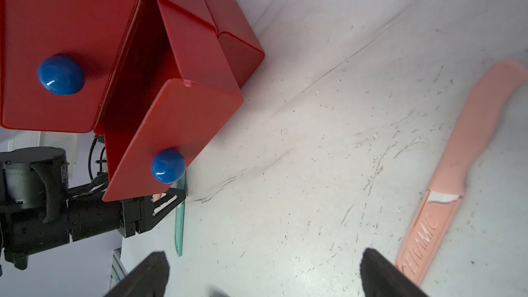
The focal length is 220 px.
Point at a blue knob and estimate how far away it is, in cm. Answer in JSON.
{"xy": [61, 73], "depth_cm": 17.9}
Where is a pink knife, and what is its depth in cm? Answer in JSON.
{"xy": [505, 77], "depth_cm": 13.5}
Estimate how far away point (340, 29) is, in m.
0.22
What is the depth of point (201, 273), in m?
0.35
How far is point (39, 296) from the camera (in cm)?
55.4
